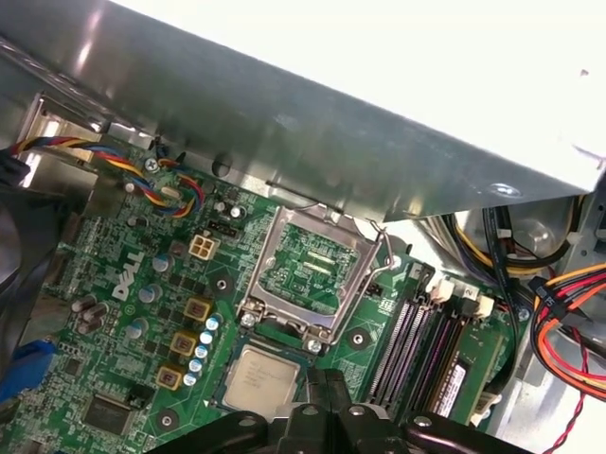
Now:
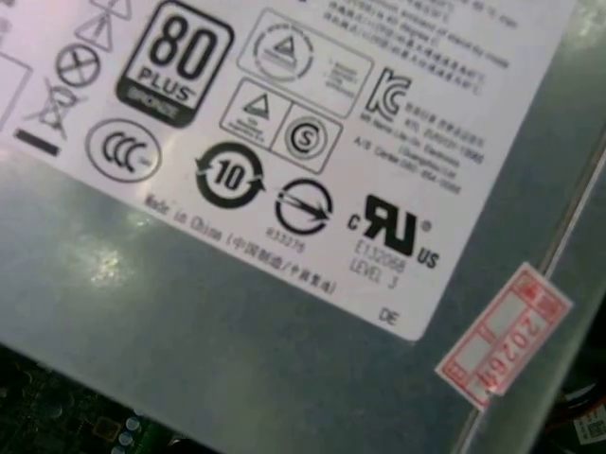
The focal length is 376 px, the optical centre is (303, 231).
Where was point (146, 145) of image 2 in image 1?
out of view
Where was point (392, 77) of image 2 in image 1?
out of view
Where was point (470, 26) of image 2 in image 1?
out of view
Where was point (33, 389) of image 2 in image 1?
[111, 317]
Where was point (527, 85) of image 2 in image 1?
out of view
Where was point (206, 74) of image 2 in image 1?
out of view
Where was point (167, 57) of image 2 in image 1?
out of view
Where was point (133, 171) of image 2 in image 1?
out of view
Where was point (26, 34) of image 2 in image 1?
out of view
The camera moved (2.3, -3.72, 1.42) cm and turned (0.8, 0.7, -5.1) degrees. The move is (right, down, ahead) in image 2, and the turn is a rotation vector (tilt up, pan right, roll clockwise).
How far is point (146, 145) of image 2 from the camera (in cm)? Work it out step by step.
Same point in image 1: out of view, so can't triangulate
Estimated depth ≈ 3.8 cm
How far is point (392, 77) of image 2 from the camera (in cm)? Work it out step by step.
Same point in image 1: out of view, so can't triangulate
Estimated depth ≈ 3.9 cm
